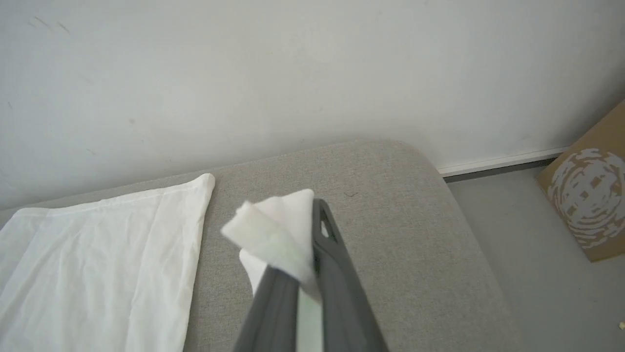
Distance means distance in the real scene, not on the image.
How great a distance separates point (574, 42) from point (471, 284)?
1.406 ft

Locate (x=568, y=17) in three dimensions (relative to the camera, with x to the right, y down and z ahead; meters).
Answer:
(0.375, -0.229, 0.322)

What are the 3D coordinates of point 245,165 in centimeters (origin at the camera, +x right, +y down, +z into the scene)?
(-10.0, -1.5, 37.5)

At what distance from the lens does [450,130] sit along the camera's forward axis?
1.674 ft

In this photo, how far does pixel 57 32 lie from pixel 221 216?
29.2 cm

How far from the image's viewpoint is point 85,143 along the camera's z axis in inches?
16.86

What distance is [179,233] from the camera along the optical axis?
0.989 feet

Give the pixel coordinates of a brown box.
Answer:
[590,206]

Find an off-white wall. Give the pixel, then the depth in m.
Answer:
(293,73), 0.357 m

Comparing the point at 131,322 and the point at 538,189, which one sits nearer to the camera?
the point at 131,322

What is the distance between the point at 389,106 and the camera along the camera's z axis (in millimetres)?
435

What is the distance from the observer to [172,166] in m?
0.511

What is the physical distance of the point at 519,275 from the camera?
1.695 ft

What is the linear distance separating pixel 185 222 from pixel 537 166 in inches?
34.33

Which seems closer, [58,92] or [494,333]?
[494,333]

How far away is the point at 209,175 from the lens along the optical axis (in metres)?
0.348

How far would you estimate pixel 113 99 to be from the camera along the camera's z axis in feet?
1.176

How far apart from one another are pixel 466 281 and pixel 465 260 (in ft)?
0.074
